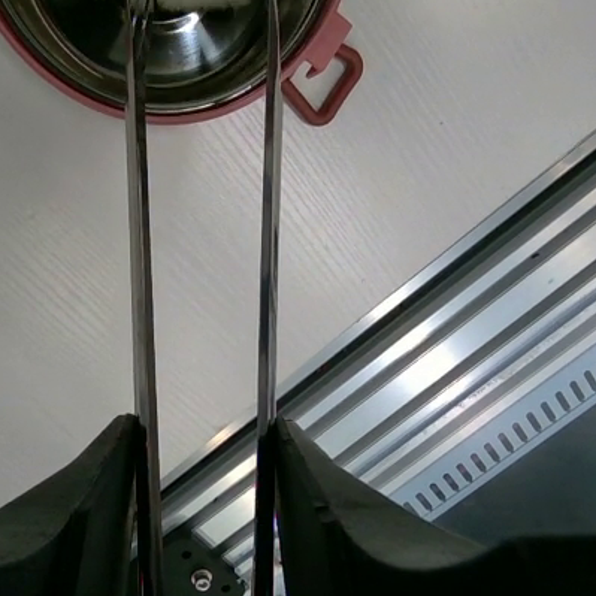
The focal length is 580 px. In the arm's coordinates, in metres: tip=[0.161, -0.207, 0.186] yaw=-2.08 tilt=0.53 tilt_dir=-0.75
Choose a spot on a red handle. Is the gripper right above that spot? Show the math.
Red handle: at (306, 111)
Spot straight below the gripper: (168, 273)
Offset right in the picture ≈ 0.069 m
Offset up in the picture ≈ 0.083 m
Picture right, in the arm's axes = (cos(yaw), sin(yaw)) = (cos(-2.08), sin(-2.08)) = (-0.487, -0.873)
Picture up, in the arm's axes = (-sin(yaw), cos(yaw)) = (0.873, -0.487)
Move = offset right × picture right + offset up × picture up = 0.069 × (-0.487, -0.873) + 0.083 × (0.873, -0.487) = (0.039, -0.101) m
New position = tip + move = (0.161, -0.207) + (0.039, -0.101) = (0.200, -0.308) m
Length of the move = √(0.039² + (-0.101)²) = 0.108 m
Lined up (within 0.02 m)? 0.108 ≥ 0.02, so no
